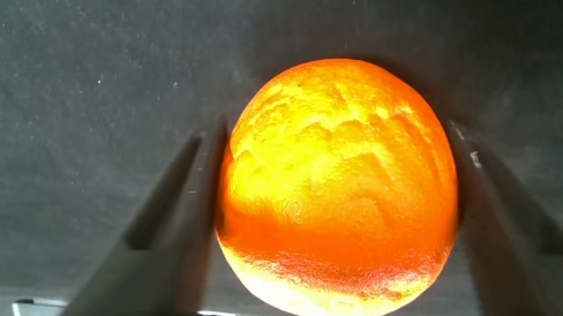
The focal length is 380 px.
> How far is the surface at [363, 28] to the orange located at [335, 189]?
5.6 centimetres
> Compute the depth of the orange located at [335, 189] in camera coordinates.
8.8 centimetres
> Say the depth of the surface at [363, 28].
11.4 centimetres
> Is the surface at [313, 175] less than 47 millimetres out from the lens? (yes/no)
no
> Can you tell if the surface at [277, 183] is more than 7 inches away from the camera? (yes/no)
no
